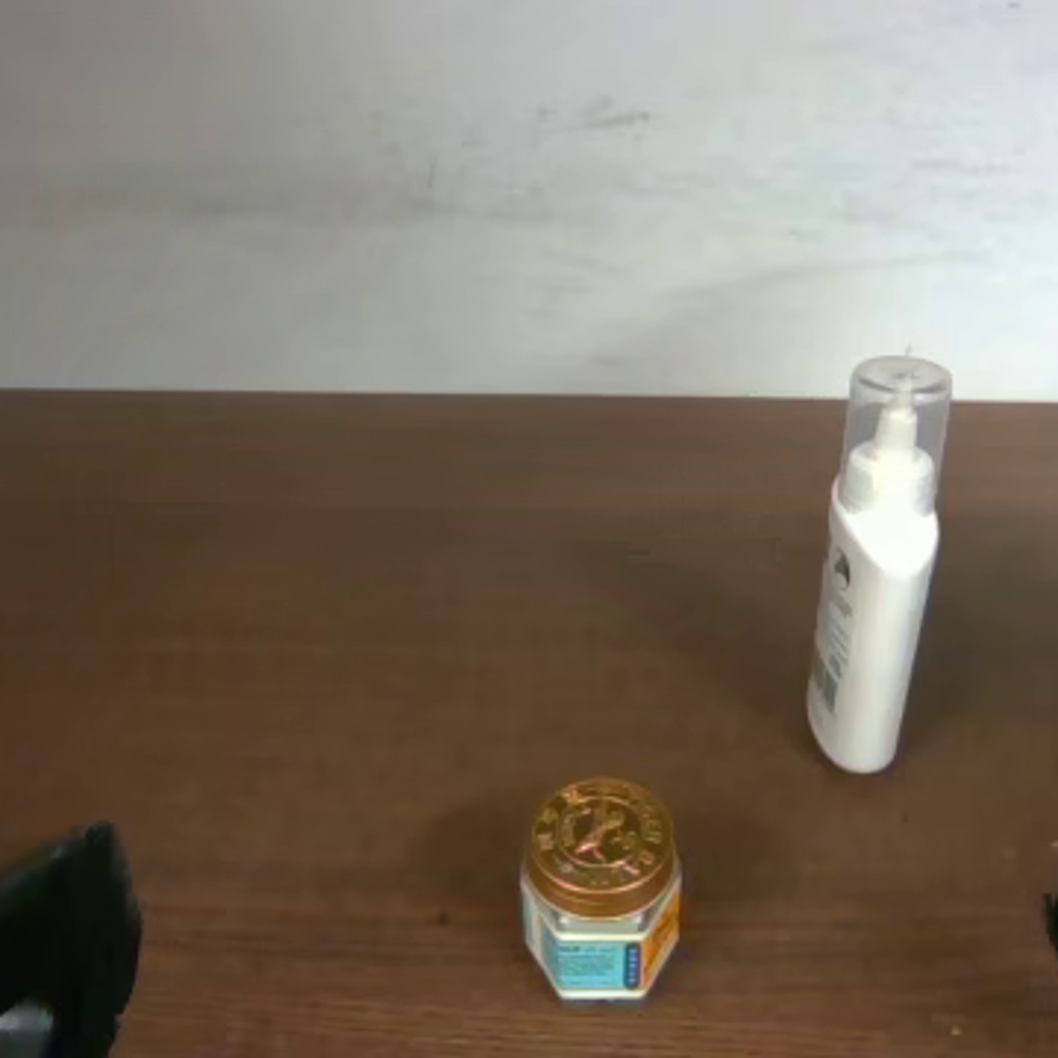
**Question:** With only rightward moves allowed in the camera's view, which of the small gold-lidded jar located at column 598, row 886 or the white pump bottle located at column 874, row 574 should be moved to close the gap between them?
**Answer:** the small gold-lidded jar

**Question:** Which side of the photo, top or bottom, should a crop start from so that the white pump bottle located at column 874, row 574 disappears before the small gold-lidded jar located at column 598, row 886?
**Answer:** top

